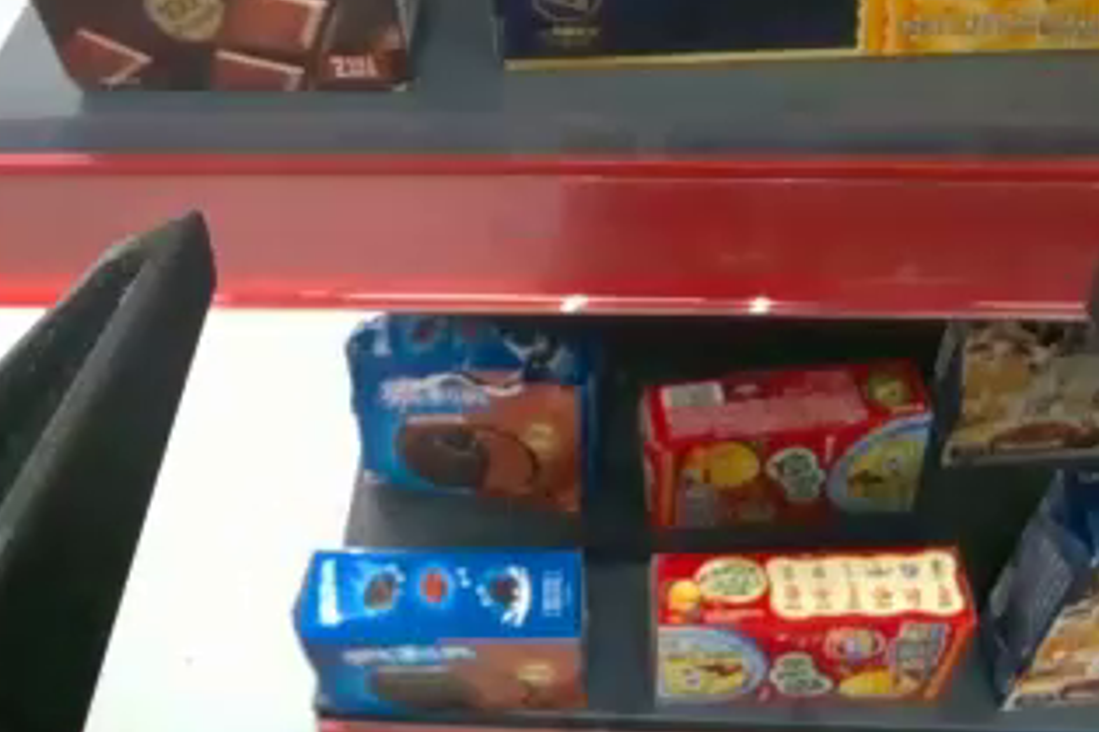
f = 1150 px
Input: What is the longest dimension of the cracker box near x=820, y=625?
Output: Around 14.4 cm long.
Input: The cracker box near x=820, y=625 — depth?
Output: 52.4 cm from the camera.
